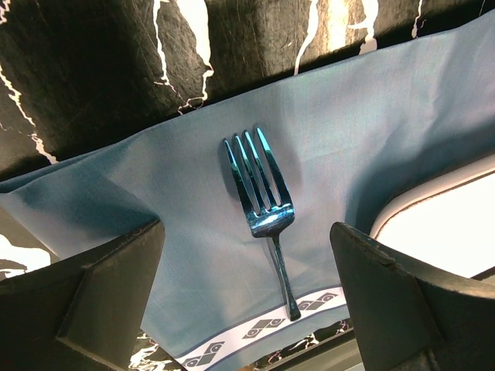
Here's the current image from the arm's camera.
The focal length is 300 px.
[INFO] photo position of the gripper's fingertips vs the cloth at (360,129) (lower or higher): lower
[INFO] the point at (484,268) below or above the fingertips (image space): below
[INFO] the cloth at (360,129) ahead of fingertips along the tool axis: 40 mm
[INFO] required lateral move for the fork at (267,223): right
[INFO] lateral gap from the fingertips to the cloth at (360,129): right 58 mm
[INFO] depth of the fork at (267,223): 152 mm
